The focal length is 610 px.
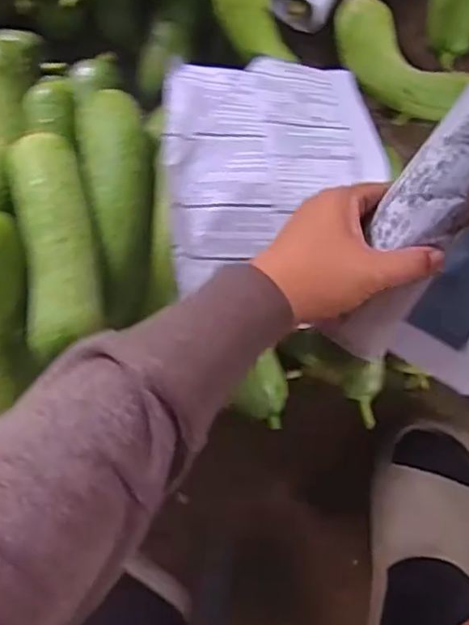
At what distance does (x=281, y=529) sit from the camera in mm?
626

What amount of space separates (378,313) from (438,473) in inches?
10.70

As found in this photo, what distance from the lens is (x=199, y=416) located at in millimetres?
312

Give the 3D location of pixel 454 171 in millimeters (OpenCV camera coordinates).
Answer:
(126, -81, 342)

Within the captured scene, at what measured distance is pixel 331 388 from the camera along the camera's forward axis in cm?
62.4

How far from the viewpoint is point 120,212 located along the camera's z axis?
46.9 cm

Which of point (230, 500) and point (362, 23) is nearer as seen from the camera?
point (362, 23)

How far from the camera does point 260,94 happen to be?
53.4 cm

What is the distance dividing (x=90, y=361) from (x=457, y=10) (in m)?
0.492

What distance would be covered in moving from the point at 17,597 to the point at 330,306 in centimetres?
19.8

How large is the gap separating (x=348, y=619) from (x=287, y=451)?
0.520ft

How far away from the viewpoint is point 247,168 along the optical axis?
1.633ft

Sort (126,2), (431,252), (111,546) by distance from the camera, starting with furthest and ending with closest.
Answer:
(126,2) → (431,252) → (111,546)

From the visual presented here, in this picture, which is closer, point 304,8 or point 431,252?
point 431,252

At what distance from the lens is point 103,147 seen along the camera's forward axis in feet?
1.588

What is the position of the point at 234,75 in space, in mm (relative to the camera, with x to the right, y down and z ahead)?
(0, -216, 539)

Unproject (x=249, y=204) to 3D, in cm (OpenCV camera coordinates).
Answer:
(1.2, -8.6, 48.3)

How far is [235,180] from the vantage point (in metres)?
0.491

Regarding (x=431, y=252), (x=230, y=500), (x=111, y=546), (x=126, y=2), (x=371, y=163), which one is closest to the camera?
(x=111, y=546)

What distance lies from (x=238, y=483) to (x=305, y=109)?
372mm

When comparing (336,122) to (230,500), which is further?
(230,500)

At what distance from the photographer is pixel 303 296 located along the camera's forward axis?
33.5cm

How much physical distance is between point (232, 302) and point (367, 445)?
35.0cm
